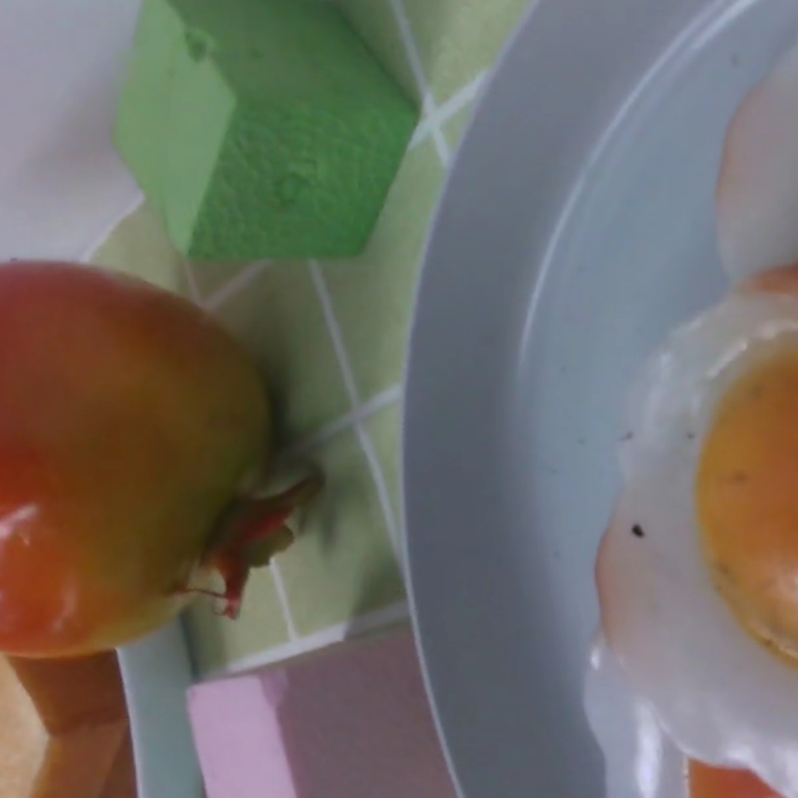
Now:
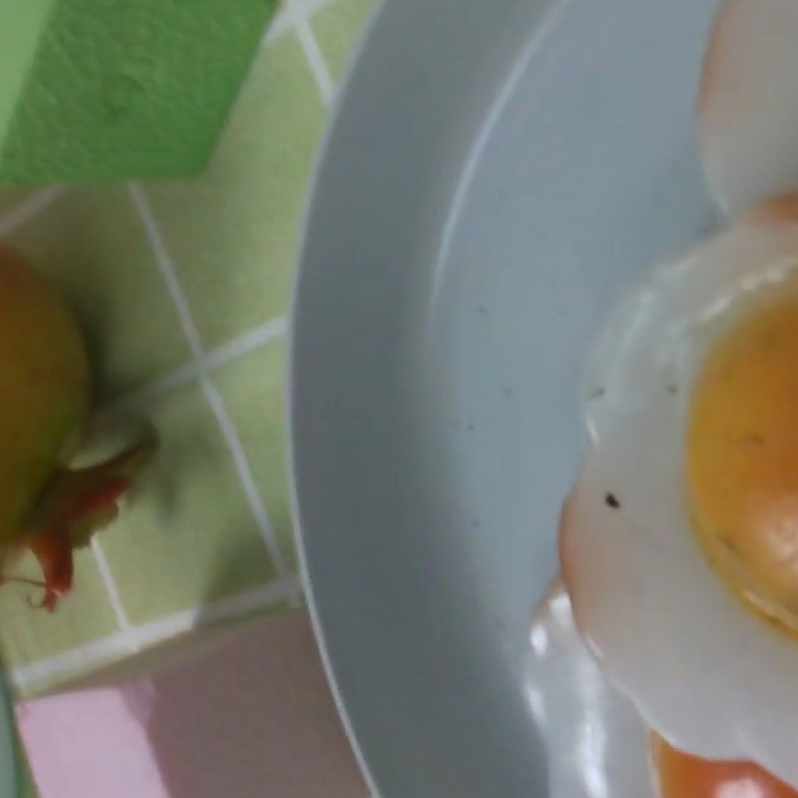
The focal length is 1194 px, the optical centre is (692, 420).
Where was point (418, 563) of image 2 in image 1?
[504, 586]
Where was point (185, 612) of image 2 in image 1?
[338, 625]
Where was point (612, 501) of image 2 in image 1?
[638, 531]
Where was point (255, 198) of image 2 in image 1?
[398, 274]
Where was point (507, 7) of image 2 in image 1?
[576, 115]
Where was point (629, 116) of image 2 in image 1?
[672, 203]
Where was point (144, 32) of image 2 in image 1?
[307, 140]
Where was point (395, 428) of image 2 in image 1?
[488, 467]
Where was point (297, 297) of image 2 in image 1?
[409, 354]
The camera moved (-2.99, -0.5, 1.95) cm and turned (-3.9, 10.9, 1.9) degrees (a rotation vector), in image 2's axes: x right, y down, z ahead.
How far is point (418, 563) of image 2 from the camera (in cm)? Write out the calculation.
Match in image 1: (504, 586)
Lens distortion: small
With the camera's turn undone = (504, 586) rotated by (3.9, -10.9, -1.9) degrees = (268, 520)
Parallax in x = 268 - 418 = -150 px
Pixels from centre = 268 - 692 = -424 px
Depth = (focal length * move right - pixels from centre * move ahead) / parallax = (1194 * (-2.99) - (-424) * 1.95) / (-150) = (-3570.06 - (-826.8)) / (-150) = -2743.26 / (-150) = 18.3 cm
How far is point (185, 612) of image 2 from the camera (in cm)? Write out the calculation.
Match in image 1: (338, 625)
Lens distortion: small
With the camera's turn undone = (338, 625) rotated by (3.9, -10.9, -1.9) degrees = (84, 571)
Parallax in x = 84 - 185 = -101 px
Pixels from centre = 84 - 692 = -608 px
Depth = (focal length * move right - pixels from centre * move ahead) / parallax = (1194 * (-2.99) - (-608) * 1.95) / (-101) = (-3570.06 - (-1185.6)) / (-101) = -2384.46 / (-101) = 23.6 cm
